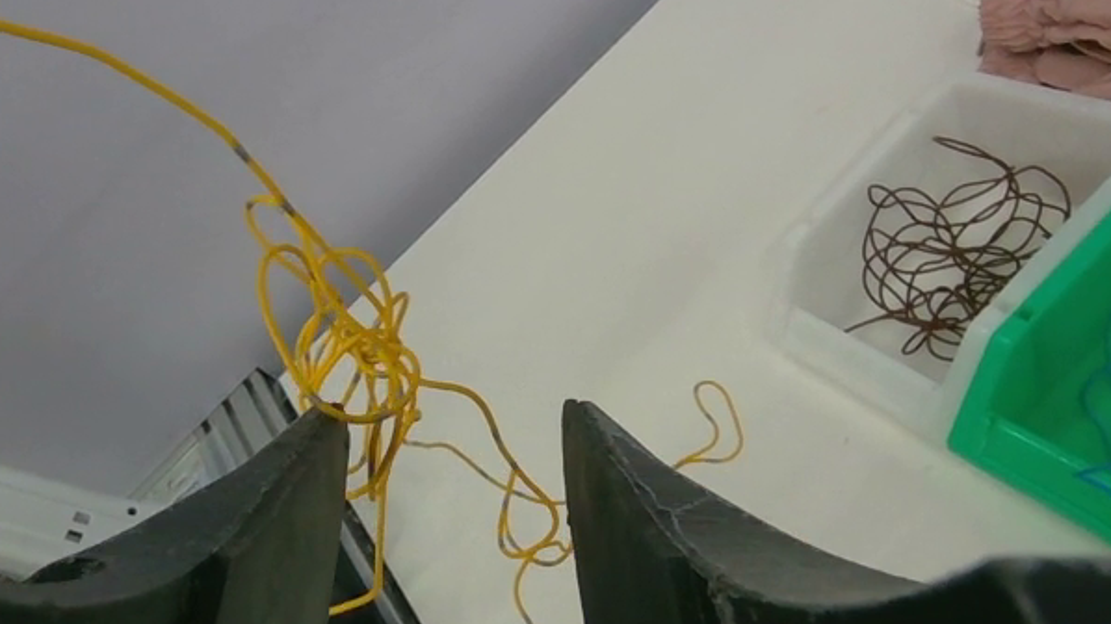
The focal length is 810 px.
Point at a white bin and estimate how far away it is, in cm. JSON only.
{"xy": [1072, 134], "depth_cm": 41.2}
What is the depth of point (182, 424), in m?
0.803
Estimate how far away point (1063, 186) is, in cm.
43.5
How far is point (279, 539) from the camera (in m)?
0.091
